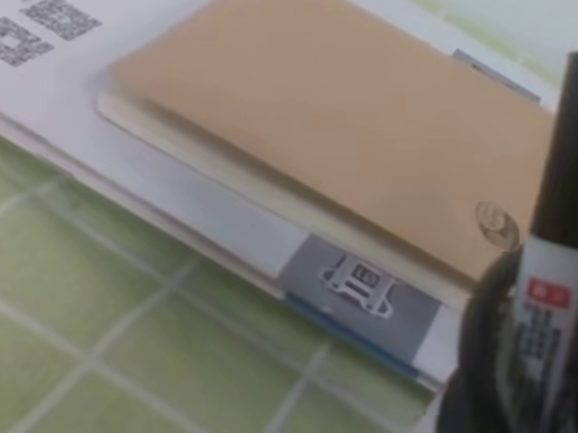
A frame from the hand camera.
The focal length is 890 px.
Prompt: Out of point (520, 117) and the black-capped white marker at (577, 211), which one is the farther away?
Response: Point (520, 117)

Prompt: What's the range from the camera to point (218, 252)?
Response: 25.2 centimeters

Prompt: Which is at a greater distance from the camera, point (195, 5) or point (176, 198)?
Response: Point (195, 5)

Prompt: What's the length of the vector from point (530, 182) to point (218, 252)?
Response: 12.3 centimeters

Prompt: Can you tell me which is farther away, point (54, 303) or point (530, 182)?
Response: Point (530, 182)

